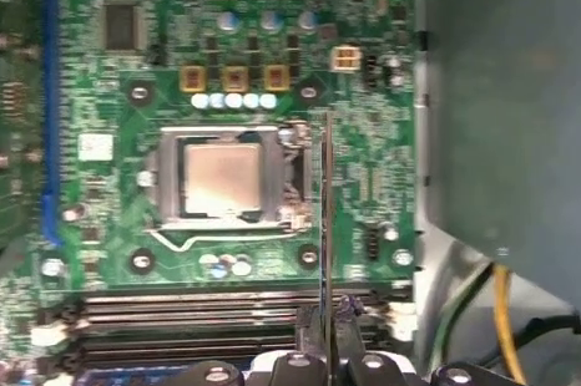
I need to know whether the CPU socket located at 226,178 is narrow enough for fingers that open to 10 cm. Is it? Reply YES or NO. YES
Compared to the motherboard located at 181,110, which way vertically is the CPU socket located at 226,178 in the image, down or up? down
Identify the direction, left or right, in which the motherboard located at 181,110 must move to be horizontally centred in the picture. right
